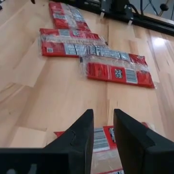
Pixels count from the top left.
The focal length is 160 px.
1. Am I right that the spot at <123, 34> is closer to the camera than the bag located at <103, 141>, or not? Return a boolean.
false
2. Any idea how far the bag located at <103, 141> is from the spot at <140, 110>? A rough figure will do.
113 mm
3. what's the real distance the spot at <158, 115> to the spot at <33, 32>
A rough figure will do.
348 mm
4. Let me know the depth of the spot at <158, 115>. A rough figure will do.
304 mm
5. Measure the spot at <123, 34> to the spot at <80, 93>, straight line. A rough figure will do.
307 mm
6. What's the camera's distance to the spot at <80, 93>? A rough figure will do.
295 mm
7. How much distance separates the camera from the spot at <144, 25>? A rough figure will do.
585 mm
